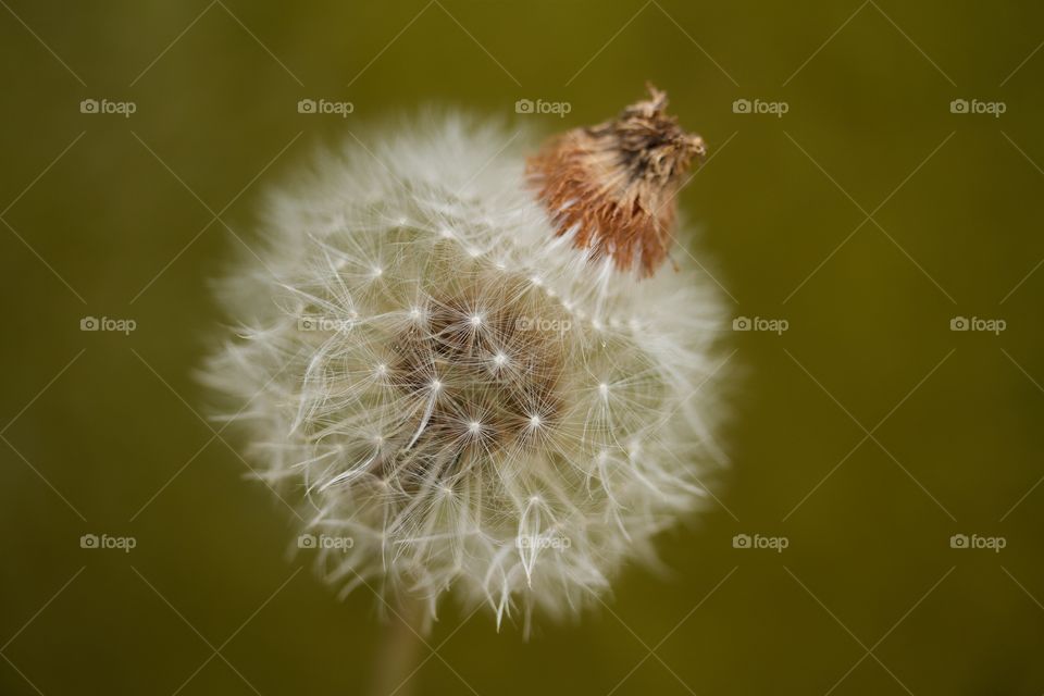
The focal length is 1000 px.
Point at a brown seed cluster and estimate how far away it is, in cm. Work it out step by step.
Pixel: (619, 183)
Edge pixels: (580, 246), (665, 94)
Size in pixels = sqrt((665 - 580)**2 + (246 - 94)**2) = 174 px
Real size ~ 1.3 cm
Depth = focal length * real size / size in pixels = 1000 * 1.3 / 174 = 7.5 cm
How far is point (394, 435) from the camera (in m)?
0.073
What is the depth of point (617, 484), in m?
0.077
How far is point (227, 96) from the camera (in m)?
0.101
